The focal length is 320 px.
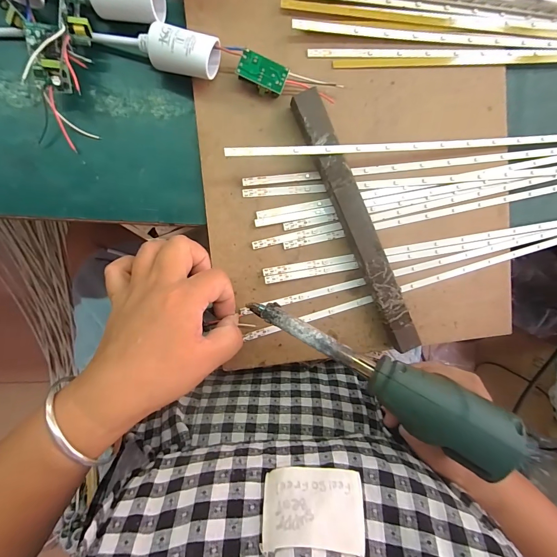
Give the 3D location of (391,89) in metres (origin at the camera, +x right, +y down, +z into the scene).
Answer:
(0.093, -0.156, 0.263)

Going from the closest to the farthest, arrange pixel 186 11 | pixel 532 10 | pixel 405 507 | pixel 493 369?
pixel 405 507, pixel 186 11, pixel 532 10, pixel 493 369

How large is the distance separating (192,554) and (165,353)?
0.102m

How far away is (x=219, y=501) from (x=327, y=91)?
291 mm

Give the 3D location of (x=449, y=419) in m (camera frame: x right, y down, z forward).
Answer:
(0.098, 0.081, 0.184)

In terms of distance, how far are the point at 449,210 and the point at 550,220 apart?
0.338 ft

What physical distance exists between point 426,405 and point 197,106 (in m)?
0.259

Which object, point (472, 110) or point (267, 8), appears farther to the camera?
point (472, 110)

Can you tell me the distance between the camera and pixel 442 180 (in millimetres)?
272

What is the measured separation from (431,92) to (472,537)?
31.1cm

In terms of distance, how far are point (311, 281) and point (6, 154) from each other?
9.62 inches

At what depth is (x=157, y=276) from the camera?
22.2 centimetres

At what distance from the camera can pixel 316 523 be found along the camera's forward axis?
0.549 ft

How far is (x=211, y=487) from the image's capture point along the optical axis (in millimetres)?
183

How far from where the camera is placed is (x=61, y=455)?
0.184 m

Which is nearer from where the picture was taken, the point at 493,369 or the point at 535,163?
the point at 535,163

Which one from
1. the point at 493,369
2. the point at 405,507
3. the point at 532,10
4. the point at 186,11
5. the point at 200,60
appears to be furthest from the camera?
the point at 493,369

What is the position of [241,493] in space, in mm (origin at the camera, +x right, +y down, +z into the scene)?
(-21, 123, 184)

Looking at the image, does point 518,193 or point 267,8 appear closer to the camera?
point 267,8

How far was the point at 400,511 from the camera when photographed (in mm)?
182

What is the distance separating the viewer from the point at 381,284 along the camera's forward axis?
257 millimetres

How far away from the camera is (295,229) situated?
10.22 inches

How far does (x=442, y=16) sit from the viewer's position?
26.1cm
